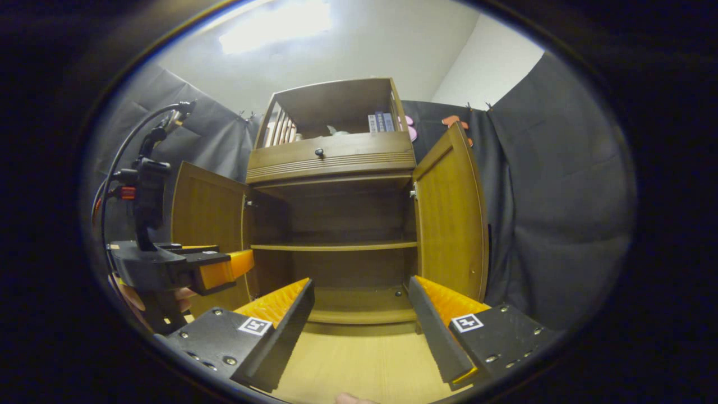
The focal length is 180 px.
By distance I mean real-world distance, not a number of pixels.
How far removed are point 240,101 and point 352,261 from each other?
2.48 m

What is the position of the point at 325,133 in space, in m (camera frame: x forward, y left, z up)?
(0.992, 0.209, 0.492)

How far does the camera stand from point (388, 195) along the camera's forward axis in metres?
0.87

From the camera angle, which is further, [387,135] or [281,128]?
[281,128]

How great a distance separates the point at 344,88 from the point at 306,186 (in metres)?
0.60

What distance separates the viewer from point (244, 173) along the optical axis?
961 mm

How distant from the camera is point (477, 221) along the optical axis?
0.21 meters

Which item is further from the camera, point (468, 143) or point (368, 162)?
point (368, 162)

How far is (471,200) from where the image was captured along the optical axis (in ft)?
0.74

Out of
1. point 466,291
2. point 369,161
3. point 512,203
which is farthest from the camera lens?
point 512,203

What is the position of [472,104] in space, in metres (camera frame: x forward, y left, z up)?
(1.044, -0.939, 0.959)

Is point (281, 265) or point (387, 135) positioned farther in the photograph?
point (281, 265)

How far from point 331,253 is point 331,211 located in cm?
24.6

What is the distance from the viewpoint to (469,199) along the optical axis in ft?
0.77

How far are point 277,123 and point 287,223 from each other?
0.59 meters

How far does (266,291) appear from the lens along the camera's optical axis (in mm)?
568

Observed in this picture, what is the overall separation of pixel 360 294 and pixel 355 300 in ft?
0.24

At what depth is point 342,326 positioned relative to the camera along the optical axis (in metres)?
0.56

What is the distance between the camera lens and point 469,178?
226mm

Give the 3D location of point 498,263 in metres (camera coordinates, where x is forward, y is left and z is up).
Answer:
(0.794, -0.843, -0.396)

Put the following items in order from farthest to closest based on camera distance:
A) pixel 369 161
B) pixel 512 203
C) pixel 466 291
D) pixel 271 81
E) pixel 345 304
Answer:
pixel 271 81 > pixel 512 203 > pixel 345 304 > pixel 369 161 > pixel 466 291

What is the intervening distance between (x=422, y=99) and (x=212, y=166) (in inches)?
104.45

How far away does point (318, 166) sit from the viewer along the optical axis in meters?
0.54
